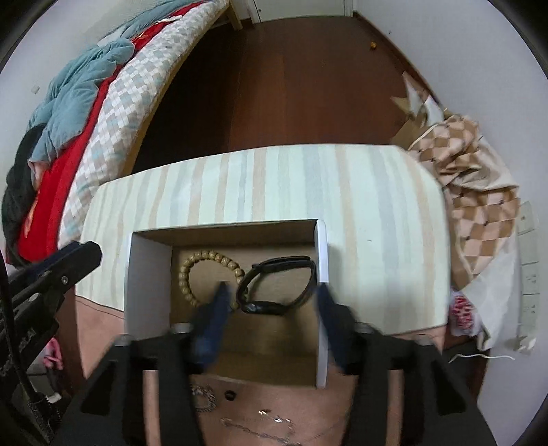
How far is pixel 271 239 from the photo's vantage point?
0.192m

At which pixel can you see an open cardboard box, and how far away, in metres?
(151,271), 0.199 metres

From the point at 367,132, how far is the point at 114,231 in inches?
34.54

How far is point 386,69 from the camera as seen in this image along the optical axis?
79.4 centimetres

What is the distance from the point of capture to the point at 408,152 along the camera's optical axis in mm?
470

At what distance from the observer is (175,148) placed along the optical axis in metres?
0.885

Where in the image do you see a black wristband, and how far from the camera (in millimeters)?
[284, 288], 201 millimeters

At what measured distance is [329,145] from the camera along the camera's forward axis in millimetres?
230

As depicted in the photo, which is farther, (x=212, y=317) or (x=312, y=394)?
(x=312, y=394)

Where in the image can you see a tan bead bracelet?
[192,264]

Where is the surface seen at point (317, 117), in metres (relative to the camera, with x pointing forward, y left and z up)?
(0.779, -0.187, 0.483)

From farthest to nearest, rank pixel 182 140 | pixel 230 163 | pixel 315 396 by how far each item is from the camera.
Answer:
pixel 182 140 > pixel 230 163 > pixel 315 396

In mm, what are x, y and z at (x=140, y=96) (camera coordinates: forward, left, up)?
(395, 354, 364)

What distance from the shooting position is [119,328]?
230 mm

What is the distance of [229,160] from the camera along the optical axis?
253 millimetres

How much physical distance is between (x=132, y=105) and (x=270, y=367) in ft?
2.011

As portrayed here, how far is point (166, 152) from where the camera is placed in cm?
89.1

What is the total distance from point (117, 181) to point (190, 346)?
37.2 cm

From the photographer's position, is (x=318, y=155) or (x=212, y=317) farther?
(x=318, y=155)

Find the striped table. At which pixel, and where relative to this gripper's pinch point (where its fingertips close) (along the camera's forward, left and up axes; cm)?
(377, 223), offset (6.9, -10.6, 4.6)

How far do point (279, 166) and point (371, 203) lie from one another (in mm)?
112
